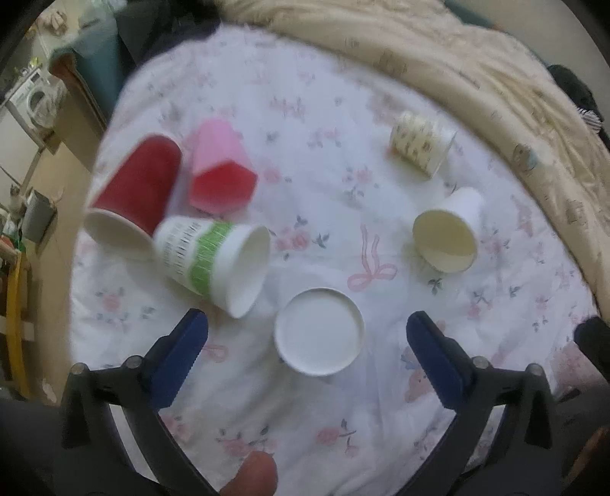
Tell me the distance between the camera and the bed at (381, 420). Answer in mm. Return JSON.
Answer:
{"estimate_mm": 155}
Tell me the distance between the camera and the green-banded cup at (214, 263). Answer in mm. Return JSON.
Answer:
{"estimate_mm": 142}
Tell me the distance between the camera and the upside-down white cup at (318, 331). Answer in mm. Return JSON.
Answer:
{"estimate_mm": 129}
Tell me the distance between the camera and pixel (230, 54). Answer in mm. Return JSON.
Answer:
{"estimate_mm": 355}
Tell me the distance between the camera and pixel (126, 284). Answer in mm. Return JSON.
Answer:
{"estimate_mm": 186}
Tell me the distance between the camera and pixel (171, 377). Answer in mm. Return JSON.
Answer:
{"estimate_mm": 68}
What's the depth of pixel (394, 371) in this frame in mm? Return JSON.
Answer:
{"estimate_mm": 175}
